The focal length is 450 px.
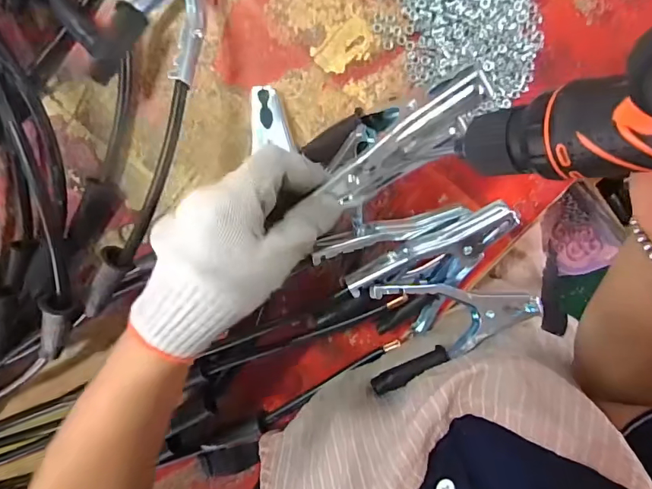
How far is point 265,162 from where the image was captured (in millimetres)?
255

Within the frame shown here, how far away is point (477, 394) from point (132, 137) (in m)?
0.34

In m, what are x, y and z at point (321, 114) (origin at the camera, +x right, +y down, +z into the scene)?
(-0.003, -0.111, 0.387)

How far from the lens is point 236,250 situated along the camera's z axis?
0.826 feet

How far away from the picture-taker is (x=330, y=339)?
0.42 m

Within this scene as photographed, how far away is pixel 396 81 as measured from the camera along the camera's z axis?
1.250 ft

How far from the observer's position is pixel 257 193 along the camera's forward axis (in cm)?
25.4

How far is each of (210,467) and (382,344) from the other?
0.650 ft

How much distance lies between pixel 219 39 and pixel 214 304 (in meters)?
0.24

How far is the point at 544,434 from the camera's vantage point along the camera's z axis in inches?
8.80

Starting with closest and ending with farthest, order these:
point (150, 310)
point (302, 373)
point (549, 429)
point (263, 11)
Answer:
point (549, 429) → point (150, 310) → point (263, 11) → point (302, 373)

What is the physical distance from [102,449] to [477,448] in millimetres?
220

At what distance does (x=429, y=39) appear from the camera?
0.37 meters

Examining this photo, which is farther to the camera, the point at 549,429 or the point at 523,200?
the point at 523,200

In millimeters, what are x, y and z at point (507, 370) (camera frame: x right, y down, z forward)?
(100, 69, 241)

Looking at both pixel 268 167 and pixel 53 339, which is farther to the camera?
pixel 53 339

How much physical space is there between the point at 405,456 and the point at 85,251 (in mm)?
314

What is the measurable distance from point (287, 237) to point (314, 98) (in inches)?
6.51

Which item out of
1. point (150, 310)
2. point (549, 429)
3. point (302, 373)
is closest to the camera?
point (549, 429)

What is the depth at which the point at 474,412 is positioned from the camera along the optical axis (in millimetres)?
250

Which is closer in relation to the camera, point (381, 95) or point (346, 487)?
point (346, 487)

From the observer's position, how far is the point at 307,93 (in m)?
0.38

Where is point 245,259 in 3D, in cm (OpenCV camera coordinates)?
(-4.4, 0.8, 25.4)
